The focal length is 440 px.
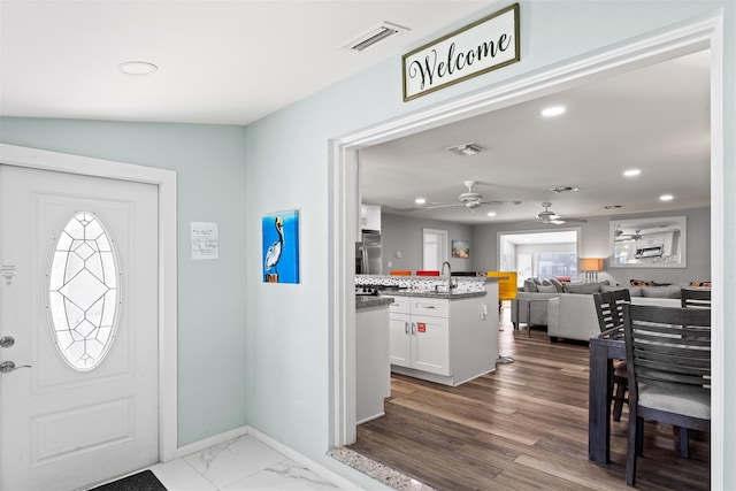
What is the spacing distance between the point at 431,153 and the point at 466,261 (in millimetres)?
8496

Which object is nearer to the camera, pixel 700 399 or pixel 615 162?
pixel 700 399

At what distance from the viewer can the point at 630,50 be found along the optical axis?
1567 mm

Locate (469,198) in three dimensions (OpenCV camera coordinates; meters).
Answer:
(1.37, -0.64, 5.92)

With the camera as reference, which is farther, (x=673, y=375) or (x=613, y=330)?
(x=613, y=330)

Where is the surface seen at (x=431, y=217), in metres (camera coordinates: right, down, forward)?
(1.58, -0.68, 10.84)

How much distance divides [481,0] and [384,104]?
735 millimetres

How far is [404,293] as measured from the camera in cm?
468

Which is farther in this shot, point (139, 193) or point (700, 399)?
point (139, 193)

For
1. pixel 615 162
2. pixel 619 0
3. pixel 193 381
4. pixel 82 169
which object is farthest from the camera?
pixel 615 162

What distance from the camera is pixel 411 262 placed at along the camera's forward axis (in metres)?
10.7

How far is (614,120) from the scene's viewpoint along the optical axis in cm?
350

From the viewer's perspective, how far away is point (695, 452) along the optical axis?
2803mm

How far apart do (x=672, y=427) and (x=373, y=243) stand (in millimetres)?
5805

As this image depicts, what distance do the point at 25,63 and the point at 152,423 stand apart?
2267 millimetres

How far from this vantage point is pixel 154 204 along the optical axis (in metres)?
3.01

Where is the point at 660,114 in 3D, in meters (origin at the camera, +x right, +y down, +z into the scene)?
(2.23, -1.00, 3.35)

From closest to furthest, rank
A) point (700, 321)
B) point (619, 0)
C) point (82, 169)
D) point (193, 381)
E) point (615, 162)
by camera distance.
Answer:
point (619, 0) → point (700, 321) → point (82, 169) → point (193, 381) → point (615, 162)

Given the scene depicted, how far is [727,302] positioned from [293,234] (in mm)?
2304

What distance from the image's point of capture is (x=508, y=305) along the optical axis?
12.1 meters

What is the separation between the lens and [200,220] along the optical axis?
3182 millimetres

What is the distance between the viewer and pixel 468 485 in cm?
241

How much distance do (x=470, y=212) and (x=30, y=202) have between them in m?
8.17
